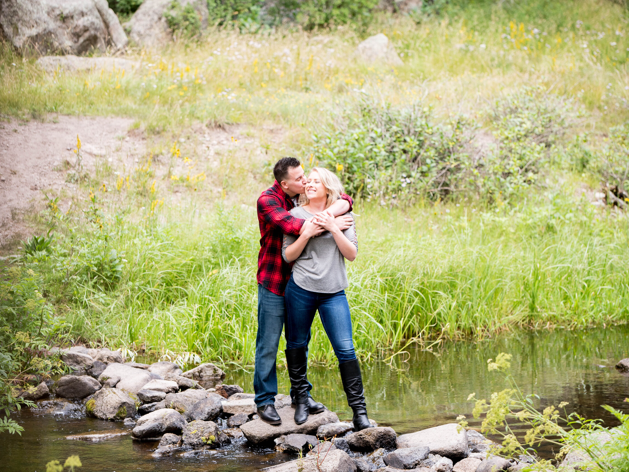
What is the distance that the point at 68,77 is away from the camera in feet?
81.6

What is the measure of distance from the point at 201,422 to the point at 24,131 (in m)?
13.0

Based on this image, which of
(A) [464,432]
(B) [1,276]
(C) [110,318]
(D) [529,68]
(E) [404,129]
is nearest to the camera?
(A) [464,432]

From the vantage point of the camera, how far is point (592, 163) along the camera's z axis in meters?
23.8

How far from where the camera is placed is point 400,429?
9.23 m

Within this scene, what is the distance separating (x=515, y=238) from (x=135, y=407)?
909 cm

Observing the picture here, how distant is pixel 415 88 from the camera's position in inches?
1069

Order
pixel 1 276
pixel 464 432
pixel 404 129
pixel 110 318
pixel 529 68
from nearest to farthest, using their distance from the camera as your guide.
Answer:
1. pixel 464 432
2. pixel 1 276
3. pixel 110 318
4. pixel 404 129
5. pixel 529 68

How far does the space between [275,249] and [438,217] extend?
10.8 meters

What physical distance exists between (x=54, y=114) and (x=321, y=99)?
6.68 m

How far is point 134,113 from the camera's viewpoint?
2359 centimetres

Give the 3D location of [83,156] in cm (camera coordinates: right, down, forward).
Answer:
(-404, -138, 2050)

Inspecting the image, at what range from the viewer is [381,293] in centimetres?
1387

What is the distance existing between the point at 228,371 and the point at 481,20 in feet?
92.3

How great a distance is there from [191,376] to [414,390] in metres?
2.28

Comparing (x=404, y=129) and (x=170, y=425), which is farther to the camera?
(x=404, y=129)

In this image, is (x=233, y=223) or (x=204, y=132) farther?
(x=204, y=132)

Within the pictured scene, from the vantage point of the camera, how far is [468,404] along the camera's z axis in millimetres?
10229

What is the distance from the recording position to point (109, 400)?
391 inches

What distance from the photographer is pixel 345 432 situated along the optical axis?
868cm

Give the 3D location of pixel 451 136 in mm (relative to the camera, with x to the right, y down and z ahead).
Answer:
(2553, -1856, 21786)

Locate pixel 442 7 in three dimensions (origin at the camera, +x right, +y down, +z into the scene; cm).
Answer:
(459, -820, 4195)

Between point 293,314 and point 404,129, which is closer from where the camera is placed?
point 293,314
